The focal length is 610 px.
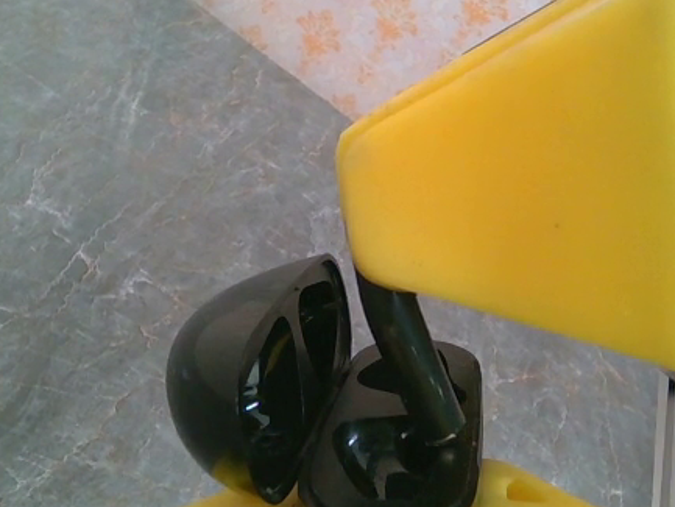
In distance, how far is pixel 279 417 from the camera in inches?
2.85

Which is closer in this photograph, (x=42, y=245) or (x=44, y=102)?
(x=42, y=245)

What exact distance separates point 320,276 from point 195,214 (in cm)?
32.7

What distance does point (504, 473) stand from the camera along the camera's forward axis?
0.08m

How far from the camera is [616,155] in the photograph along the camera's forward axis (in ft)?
0.16

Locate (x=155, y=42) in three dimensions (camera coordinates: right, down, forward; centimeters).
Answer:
(-16.1, -18.7, 56.2)

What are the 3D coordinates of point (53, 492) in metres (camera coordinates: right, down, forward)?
(-0.109, 0.092, 0.240)

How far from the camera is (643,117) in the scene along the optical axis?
0.05 m

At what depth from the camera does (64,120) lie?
418mm

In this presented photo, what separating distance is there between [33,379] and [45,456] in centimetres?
3.7

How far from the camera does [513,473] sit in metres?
0.08

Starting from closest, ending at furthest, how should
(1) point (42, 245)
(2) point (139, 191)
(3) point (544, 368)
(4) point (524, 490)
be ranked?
(4) point (524, 490) → (1) point (42, 245) → (2) point (139, 191) → (3) point (544, 368)

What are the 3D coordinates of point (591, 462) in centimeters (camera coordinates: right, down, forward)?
(17.2, 14.1, 39.8)

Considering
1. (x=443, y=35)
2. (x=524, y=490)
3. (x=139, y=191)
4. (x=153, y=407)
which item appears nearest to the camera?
(x=524, y=490)

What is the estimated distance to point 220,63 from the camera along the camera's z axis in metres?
0.60

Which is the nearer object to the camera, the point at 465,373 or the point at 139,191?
the point at 465,373

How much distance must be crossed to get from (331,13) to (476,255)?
0.67 metres

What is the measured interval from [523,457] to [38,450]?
0.27 metres

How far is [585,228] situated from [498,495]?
3.8cm

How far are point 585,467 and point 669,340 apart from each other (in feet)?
1.29

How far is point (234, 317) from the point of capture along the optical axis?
0.07 metres

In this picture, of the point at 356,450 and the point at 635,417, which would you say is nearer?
the point at 356,450

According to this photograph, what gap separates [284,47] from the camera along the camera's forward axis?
71.6cm
